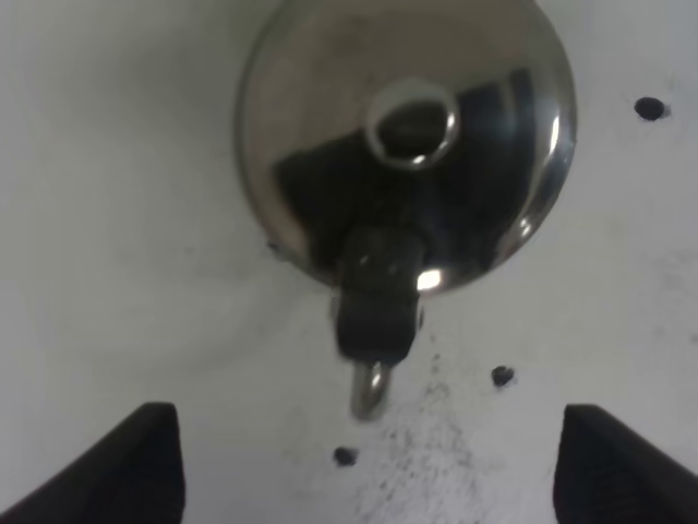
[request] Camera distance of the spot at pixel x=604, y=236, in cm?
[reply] about 24.6 cm
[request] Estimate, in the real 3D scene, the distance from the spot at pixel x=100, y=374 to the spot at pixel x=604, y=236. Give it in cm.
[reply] about 19.3 cm
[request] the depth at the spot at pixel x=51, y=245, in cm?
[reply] about 25.2 cm
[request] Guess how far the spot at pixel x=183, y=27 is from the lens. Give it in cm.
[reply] about 25.4 cm
